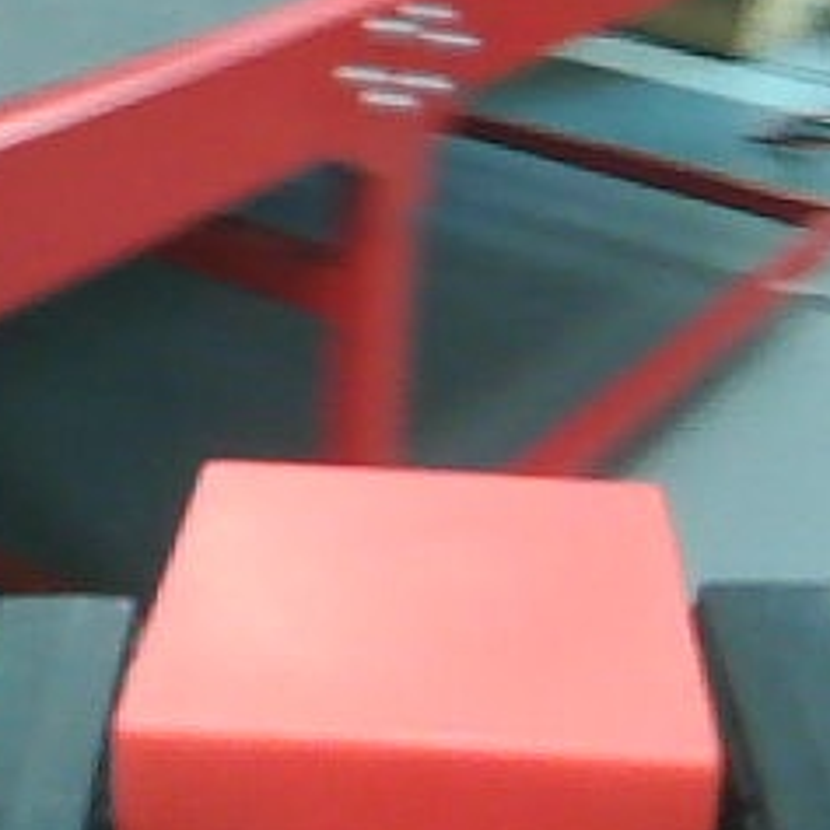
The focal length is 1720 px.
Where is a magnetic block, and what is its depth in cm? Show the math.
Position in the image: (422, 761)
Opposite edges: (117, 798), (716, 798)
Apparent size = 716 - 117 = 599 px
True size ≈ 3.4 cm
Depth = focal length * true size / apparent size = 1720 * 3.4 / 599 = 9.8 cm
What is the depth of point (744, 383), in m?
2.281
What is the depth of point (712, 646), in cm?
10.8
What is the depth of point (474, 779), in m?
0.099
